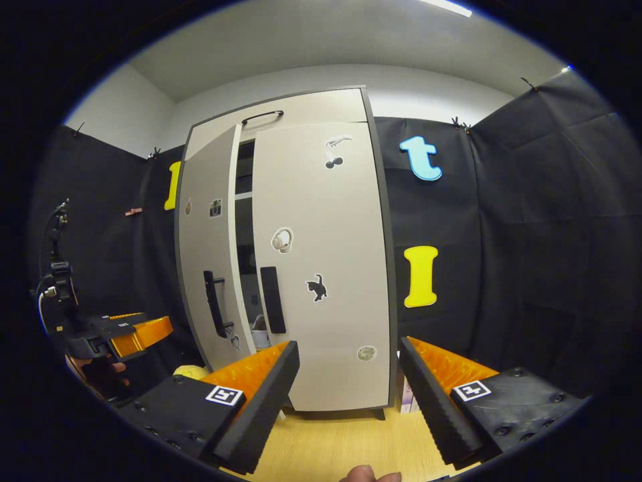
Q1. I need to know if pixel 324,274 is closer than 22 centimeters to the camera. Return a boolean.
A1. false

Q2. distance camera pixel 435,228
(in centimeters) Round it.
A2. about 93 centimeters

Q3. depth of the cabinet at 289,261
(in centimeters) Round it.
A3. about 41 centimeters

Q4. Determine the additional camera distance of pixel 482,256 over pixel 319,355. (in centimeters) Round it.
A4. about 51 centimeters

